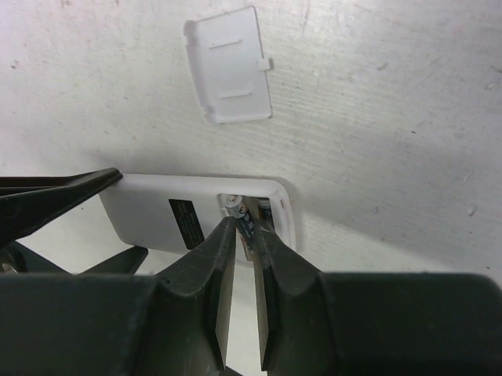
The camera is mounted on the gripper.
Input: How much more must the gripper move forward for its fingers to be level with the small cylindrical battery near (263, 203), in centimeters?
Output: Approx. 1.2 cm.
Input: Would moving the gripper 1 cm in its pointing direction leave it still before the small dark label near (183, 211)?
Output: Yep.
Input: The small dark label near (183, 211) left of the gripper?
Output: Yep.
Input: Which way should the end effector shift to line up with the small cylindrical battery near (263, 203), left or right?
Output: Right.
